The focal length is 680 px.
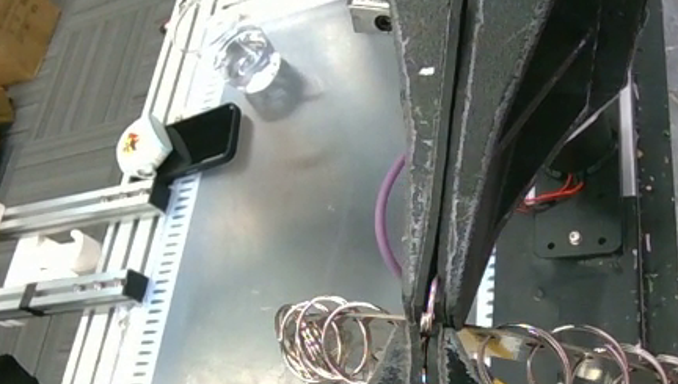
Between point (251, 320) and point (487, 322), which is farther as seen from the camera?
point (251, 320)

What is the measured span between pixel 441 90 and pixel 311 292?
0.513 meters

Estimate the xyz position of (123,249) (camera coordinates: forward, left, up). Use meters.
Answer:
(0.794, 0.237, -0.067)

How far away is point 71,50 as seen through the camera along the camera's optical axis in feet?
9.250

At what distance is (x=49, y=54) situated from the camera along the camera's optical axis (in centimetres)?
289.5

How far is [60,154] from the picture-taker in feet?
8.194

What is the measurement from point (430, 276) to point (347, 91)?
1.999ft

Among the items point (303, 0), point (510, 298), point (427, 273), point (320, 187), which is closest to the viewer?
point (427, 273)

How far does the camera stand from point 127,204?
2.599 ft

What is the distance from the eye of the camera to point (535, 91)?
0.147m

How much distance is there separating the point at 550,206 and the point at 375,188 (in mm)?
179

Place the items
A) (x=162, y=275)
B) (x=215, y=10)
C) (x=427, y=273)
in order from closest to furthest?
(x=427, y=273) < (x=162, y=275) < (x=215, y=10)

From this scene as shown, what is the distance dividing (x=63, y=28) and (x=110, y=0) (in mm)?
242

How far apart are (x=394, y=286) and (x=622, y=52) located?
17.23 inches

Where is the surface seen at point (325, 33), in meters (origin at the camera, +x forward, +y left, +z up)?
(0.799, 0.011, 0.178)

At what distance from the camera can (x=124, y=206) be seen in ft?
2.605

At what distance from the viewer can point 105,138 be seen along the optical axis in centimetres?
240.9

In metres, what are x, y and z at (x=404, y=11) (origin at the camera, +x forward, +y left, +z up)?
(0.136, -0.013, 0.035)

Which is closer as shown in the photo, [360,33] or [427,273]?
[427,273]

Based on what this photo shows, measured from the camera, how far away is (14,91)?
289.0cm

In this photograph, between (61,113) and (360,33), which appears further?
(61,113)

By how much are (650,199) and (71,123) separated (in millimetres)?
2382

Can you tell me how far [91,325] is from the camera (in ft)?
2.507
